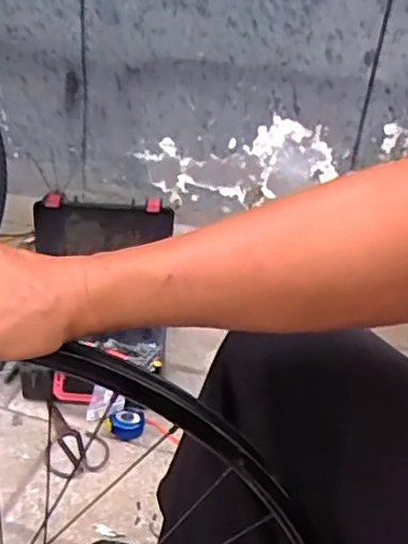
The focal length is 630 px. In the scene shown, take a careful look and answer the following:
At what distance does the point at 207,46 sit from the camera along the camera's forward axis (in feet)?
5.277

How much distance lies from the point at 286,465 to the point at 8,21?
4.783 feet

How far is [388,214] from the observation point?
0.382 m

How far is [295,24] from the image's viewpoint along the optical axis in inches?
60.84

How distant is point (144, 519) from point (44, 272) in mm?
678

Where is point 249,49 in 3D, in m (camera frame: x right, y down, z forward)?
(0.091, -0.492, 1.593)

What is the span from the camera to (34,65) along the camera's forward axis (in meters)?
1.706

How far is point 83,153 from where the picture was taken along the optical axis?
179.8cm

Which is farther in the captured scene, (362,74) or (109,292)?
(362,74)

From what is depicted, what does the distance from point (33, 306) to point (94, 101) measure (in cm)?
146.9

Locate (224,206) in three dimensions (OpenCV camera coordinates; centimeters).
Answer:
(4.7, -16.7, 180.1)

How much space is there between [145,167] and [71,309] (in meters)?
1.419

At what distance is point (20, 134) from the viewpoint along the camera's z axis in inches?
71.51

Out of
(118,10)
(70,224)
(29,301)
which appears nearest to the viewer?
(29,301)

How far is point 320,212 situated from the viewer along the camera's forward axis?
39.6 centimetres

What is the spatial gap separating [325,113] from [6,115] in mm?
836

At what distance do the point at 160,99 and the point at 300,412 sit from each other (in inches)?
52.82

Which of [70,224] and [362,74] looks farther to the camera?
[362,74]

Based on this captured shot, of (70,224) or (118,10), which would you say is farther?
(118,10)

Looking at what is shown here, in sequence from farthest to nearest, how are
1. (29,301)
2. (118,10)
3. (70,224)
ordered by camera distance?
(118,10) → (70,224) → (29,301)

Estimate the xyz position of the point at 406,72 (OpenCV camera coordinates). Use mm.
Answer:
(429, -416, 1564)

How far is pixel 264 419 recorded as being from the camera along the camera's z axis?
0.501 m

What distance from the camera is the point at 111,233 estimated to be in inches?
49.38
